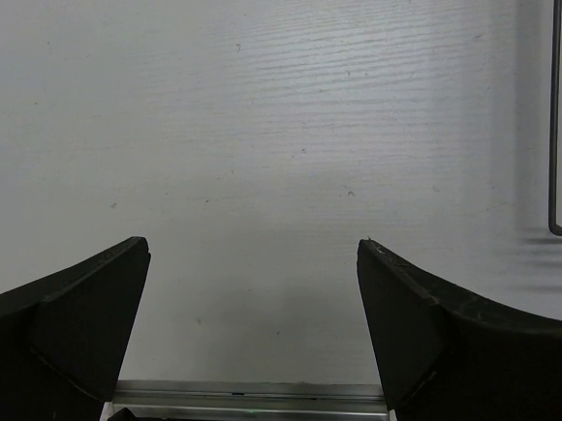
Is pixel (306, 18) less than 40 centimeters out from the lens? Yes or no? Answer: yes
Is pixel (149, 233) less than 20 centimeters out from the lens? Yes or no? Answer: no
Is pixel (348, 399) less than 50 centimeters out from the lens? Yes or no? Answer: yes
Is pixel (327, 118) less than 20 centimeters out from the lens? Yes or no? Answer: no
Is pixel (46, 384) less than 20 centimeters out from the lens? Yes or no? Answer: yes
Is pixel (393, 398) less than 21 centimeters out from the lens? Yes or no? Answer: yes
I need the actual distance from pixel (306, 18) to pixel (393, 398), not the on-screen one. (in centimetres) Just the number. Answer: 22.5
